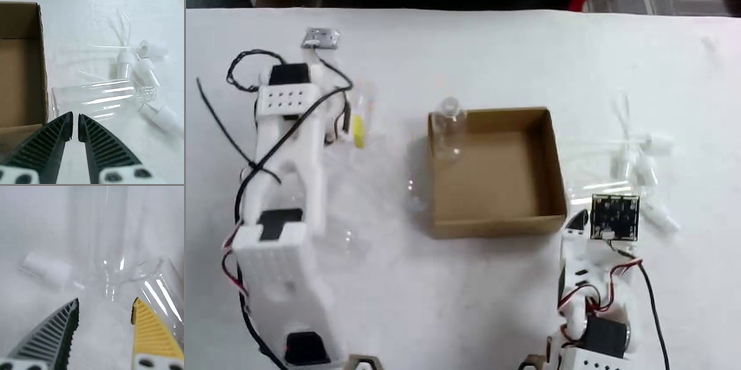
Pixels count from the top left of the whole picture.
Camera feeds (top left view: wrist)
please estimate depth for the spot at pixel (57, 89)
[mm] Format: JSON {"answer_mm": 210}
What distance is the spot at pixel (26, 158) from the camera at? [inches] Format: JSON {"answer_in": 3.3}
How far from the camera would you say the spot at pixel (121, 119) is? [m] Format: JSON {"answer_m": 0.208}
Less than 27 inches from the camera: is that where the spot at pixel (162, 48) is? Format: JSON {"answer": true}
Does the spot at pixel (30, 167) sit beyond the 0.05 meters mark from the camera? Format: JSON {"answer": true}
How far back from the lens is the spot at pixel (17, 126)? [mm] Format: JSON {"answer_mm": 183}
